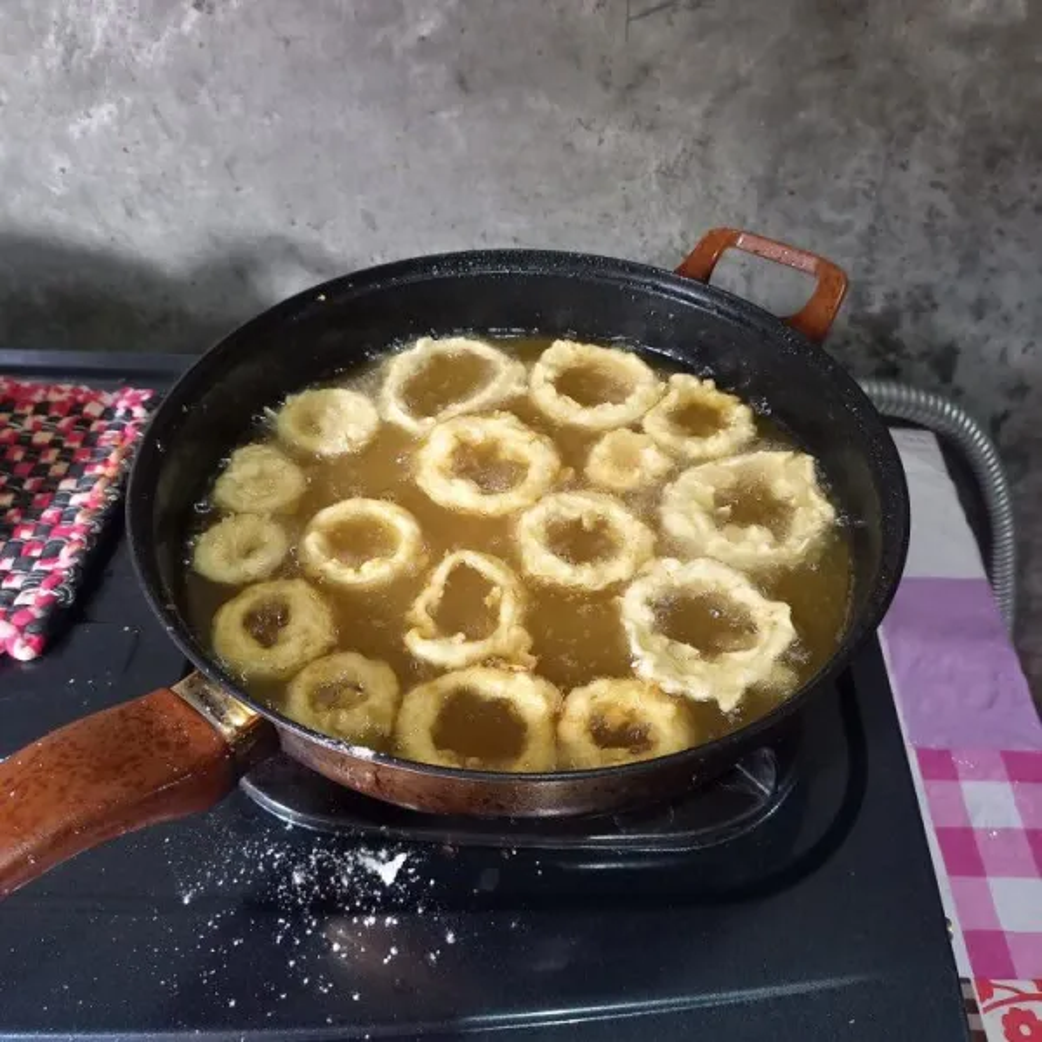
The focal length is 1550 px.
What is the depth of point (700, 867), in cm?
54.2
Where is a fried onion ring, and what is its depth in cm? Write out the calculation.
Location: (721, 507)
Opposite edges: (662, 513), (834, 507)
Apparent span = sqrt((834 - 662)^2 + (513 - 507)^2) = 172 px
Actual span: about 6.8 cm
Distance = focal length * actual span / apparent span = 1550 * 6.8 / 172 = 61.3 cm
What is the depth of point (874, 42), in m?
0.647
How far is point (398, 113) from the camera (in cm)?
69.1
